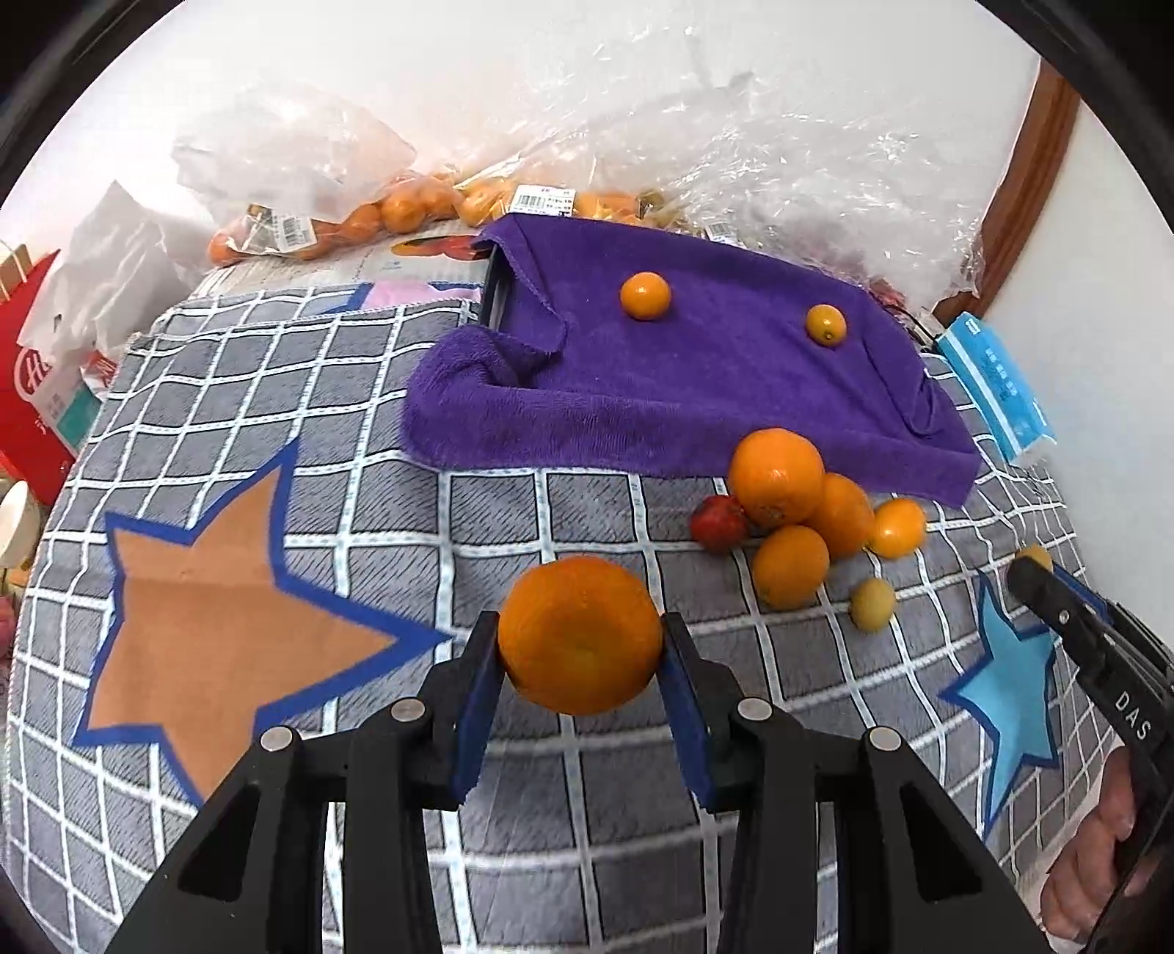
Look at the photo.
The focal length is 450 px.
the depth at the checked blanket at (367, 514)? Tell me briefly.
Approximately 16.6 centimetres.
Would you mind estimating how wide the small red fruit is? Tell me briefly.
Around 2.3 centimetres across.
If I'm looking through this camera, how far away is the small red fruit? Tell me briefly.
About 18.1 centimetres.
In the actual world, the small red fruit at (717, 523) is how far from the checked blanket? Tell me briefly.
approx 14.2 centimetres
